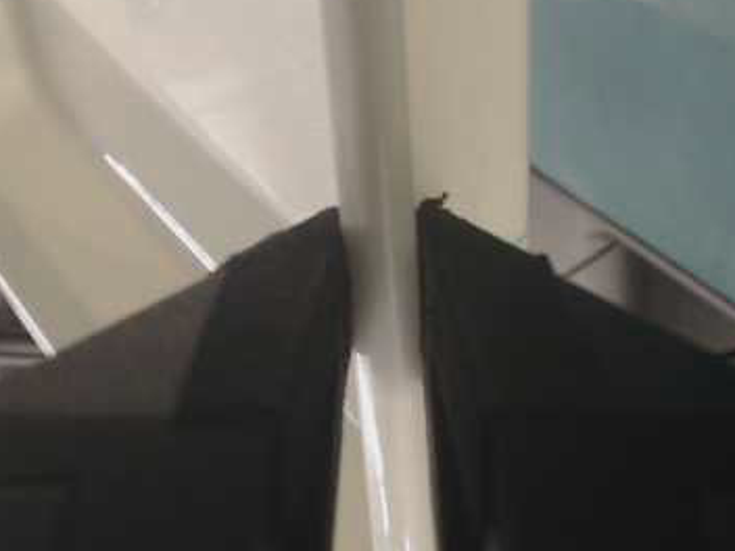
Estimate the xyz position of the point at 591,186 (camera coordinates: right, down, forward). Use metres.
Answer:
(0.121, -0.048, 0.730)

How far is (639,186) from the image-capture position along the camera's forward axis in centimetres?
69.1

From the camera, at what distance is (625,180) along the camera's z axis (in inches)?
27.54

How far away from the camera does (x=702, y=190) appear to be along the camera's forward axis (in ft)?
2.126

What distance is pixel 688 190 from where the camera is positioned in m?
0.658

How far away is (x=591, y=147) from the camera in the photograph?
71.4 cm

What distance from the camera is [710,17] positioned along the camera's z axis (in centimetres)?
59.1

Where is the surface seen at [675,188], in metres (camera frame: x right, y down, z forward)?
(0.151, -0.043, 0.666)

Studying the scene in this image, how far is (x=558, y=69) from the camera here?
0.711 meters

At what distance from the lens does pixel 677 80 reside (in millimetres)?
629

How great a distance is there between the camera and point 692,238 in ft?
2.205
